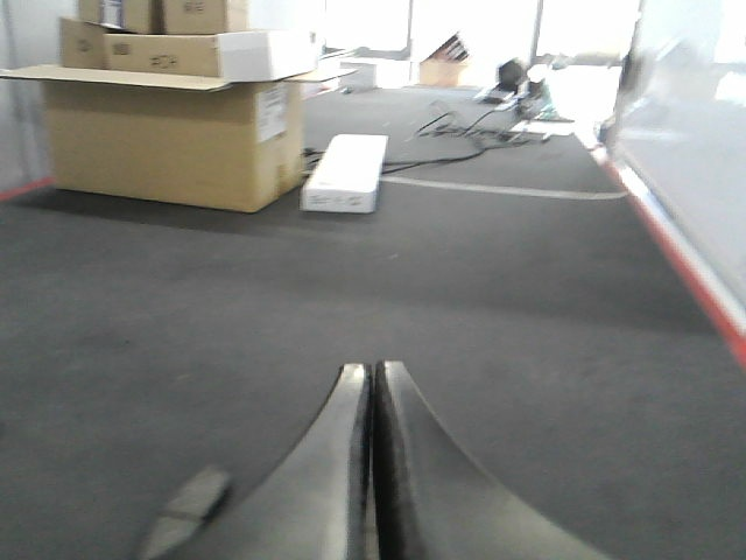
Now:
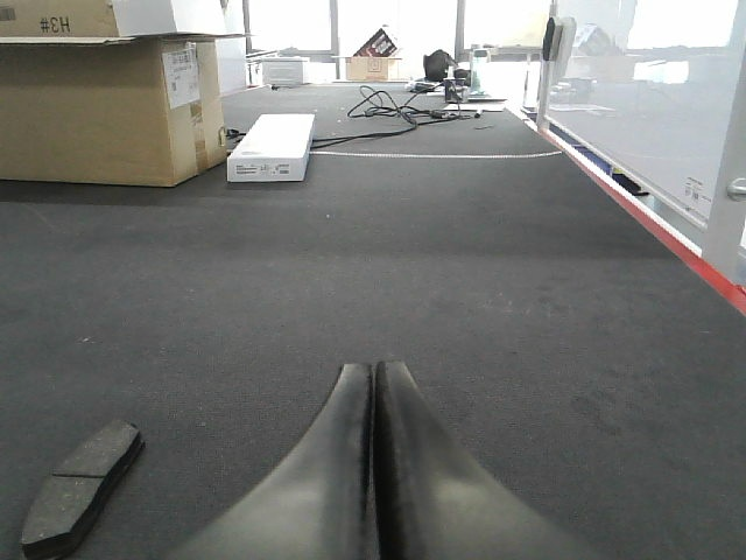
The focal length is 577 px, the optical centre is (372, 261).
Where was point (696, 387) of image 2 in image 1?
[717, 484]
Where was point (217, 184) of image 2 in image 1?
[293, 212]
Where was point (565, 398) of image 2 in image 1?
[594, 482]
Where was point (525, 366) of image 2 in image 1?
[561, 445]
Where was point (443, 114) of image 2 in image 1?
[510, 138]
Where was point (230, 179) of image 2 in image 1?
[305, 207]
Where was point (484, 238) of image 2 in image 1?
[537, 295]
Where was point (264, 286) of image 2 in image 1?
[332, 333]
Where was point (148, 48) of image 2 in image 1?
[245, 89]
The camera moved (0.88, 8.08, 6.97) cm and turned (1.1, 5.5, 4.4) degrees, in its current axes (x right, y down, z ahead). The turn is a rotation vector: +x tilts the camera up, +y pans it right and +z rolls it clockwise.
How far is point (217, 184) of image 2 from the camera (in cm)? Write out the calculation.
Match in image 1: (293, 212)
Lens distortion: small
With the camera's turn undone = (293, 212) rotated by (-1.1, -5.5, -4.4) degrees = (233, 231)
Disparity in y = 231 - 184 = 47 px
Pixels from centre = 231 - 261 = -30 px
Depth = (focal length * move down - pixels from centre * move ahead) / disparity = (577 * 8.08 - (-30) * 6.97) / 47 = (4662.16 - (-209.1)) / 47 = 4871.26 / 47 = 103.6 cm
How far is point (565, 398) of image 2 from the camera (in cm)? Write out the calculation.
Match in image 1: (594, 482)
Lens distortion: small
With the camera's turn undone = (594, 482) rotated by (-1.1, -5.5, -4.4) degrees = (550, 472)
Disparity in y = 472 - 398 = 74 px
Pixels from centre = 472 - 261 = 211 px
Depth = (focal length * move down - pixels from centre * move ahead) / disparity = (577 * 8.08 - 211 * 6.97) / 74 = (4662.16 - 1470.67) / 74 = 3191.49 / 74 = 43.1 cm
